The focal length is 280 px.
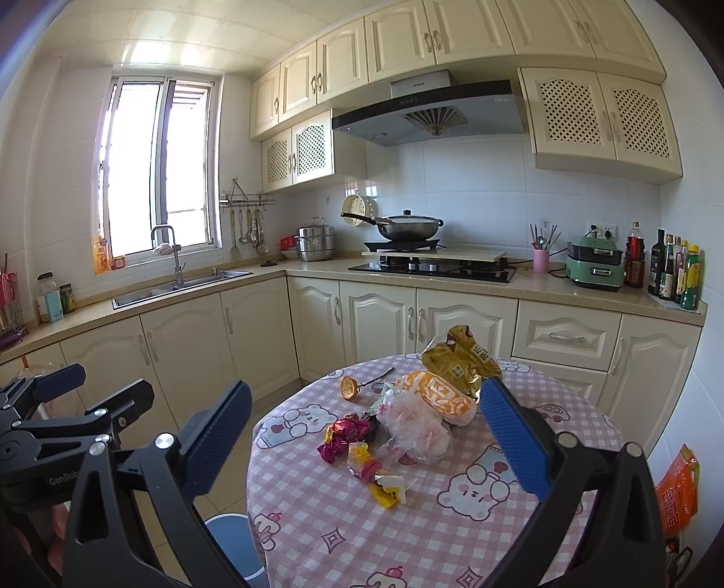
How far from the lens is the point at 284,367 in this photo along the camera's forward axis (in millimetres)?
1608

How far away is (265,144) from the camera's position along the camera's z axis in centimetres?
179.1

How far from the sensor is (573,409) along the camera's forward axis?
1.141ft

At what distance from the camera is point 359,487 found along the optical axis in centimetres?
27.8

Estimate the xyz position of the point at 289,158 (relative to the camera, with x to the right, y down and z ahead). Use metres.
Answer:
(-0.517, -0.990, 1.684)

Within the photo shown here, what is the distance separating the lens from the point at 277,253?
2095 mm

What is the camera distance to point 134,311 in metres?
0.862

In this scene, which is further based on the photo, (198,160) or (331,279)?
(198,160)

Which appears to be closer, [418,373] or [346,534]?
[346,534]

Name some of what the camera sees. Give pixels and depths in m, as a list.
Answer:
- round table [453,534]: 0.200 m

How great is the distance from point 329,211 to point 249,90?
1255 millimetres

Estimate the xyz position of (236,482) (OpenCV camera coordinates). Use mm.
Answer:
(-561, 787, 943)

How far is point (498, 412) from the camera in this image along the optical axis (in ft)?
0.304

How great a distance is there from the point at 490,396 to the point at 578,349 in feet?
3.113

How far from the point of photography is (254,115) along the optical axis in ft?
5.356

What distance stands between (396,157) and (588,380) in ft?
5.154

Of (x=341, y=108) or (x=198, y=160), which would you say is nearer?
(x=341, y=108)

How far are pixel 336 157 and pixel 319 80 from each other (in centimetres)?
52.1
